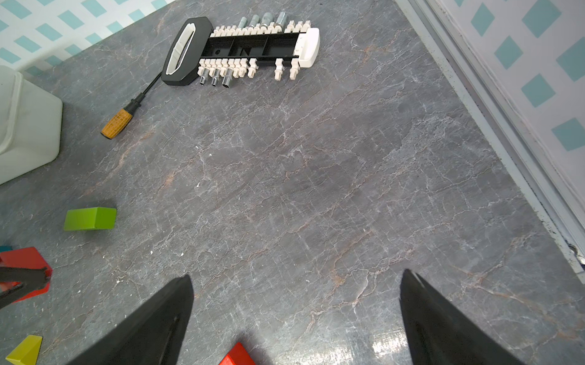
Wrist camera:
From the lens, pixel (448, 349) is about 71 mm away.
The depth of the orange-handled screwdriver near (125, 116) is 366 mm.
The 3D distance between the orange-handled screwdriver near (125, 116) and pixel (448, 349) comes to 487 mm.
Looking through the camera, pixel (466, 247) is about 232 mm away.
